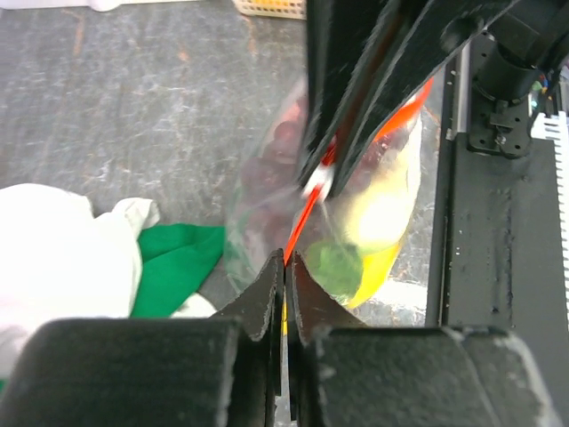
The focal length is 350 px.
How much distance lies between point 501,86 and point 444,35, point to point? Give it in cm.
39.8
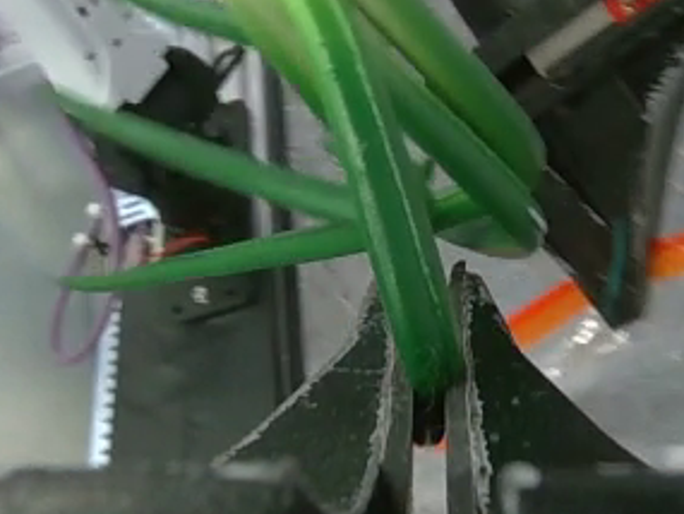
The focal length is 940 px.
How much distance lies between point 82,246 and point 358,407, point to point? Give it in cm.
67.8
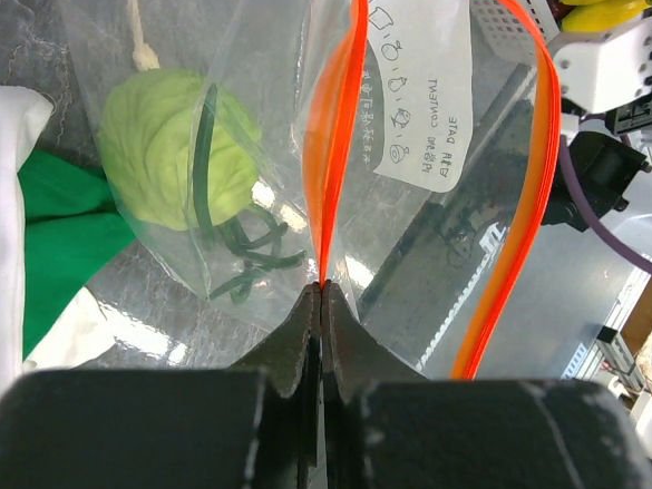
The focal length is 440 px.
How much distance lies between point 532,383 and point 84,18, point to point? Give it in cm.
33.3
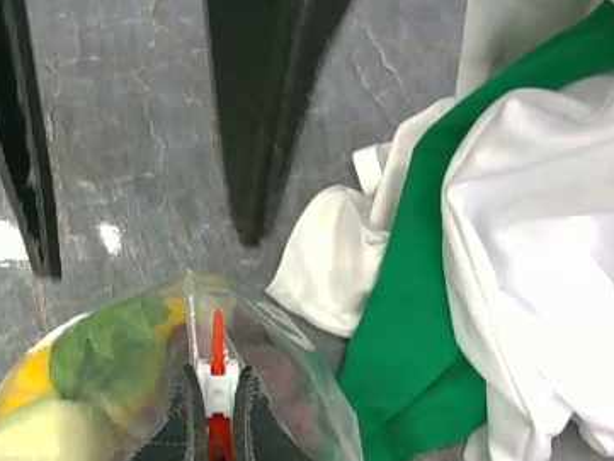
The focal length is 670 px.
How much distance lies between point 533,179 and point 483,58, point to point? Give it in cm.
7.8
